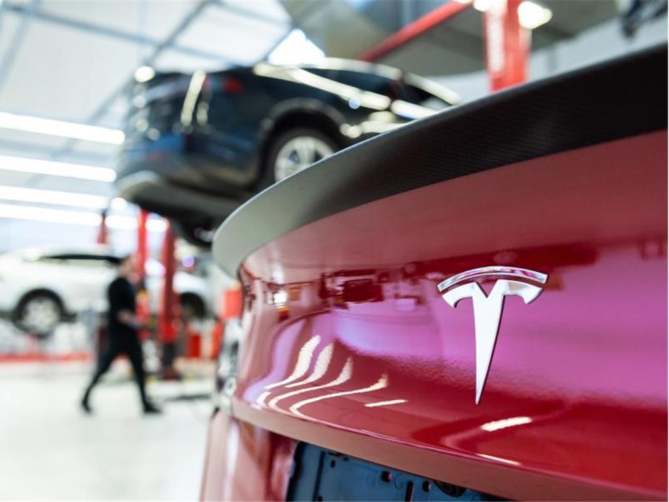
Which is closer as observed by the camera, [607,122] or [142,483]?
[607,122]

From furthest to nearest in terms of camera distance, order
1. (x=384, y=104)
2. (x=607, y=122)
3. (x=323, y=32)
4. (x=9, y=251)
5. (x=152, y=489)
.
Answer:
(x=9, y=251) → (x=323, y=32) → (x=384, y=104) → (x=152, y=489) → (x=607, y=122)

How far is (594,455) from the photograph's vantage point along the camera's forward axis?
1.41 ft

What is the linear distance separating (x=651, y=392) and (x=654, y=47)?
0.83 feet

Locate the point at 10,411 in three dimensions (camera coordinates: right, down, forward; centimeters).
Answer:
(-263, 130, 469)

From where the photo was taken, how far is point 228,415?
1005mm

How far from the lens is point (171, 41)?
7.86m

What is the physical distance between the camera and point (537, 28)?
24.1 feet

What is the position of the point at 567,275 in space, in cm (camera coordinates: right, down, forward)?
(19, 2, 48)

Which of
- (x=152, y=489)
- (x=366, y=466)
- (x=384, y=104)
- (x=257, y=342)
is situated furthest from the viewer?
(x=384, y=104)

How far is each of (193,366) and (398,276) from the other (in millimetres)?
9682

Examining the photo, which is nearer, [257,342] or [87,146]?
[257,342]

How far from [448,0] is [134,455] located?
631 cm

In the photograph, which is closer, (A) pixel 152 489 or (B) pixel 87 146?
(A) pixel 152 489

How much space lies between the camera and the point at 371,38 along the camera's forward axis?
865 centimetres

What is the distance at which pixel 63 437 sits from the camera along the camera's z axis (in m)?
3.74

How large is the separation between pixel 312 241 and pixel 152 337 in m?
8.40

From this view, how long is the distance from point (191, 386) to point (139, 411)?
181cm

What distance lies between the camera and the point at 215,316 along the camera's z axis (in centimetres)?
1157

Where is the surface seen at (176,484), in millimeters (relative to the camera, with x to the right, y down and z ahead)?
(-722, 1063, 2635)

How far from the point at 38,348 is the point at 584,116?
39.6ft

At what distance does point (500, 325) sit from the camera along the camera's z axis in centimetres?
51

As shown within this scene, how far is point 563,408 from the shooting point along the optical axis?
455 mm
